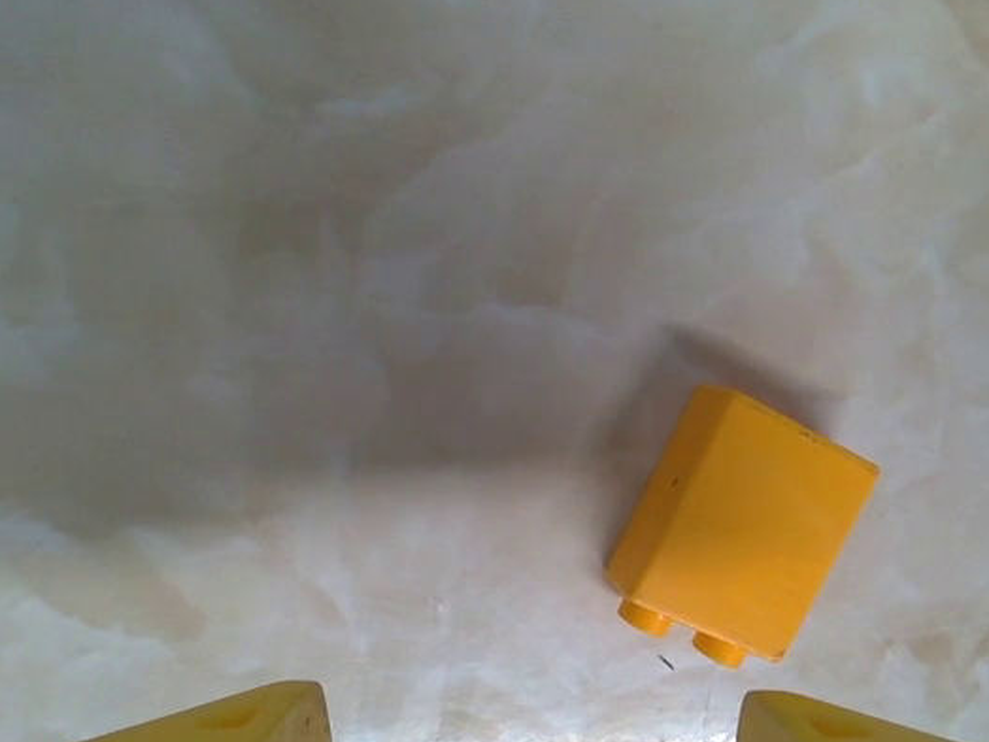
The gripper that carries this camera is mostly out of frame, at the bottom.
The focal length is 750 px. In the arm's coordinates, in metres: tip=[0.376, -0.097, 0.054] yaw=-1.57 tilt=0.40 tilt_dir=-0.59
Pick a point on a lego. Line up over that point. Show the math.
Lego: pixel (750, 506)
Where the gripper would land: (483, 615)
Error right in the picture: about 0.041 m
Error up in the picture: about 0.022 m
Picture right, in the arm's axes = (cos(yaw), sin(yaw)) = (cos(-1.57), sin(-1.57)) = (0.001, -1.000)
Picture up, in the arm's axes = (-sin(yaw), cos(yaw)) = (1.000, 0.001)
Move = error right * picture right + error up * picture up = 0.041 * (0.001, -1.000) + 0.022 * (1.000, 0.001) = (0.022, -0.041) m
New position = tip + move = (0.376, -0.097) + (0.022, -0.041) = (0.398, -0.138) m
Distance to move = sqrt(0.022^2 + (-0.041)^2) = 0.047 m
Lined up to begin with (within 0.02 m)? 0.047 >= 0.02, so no
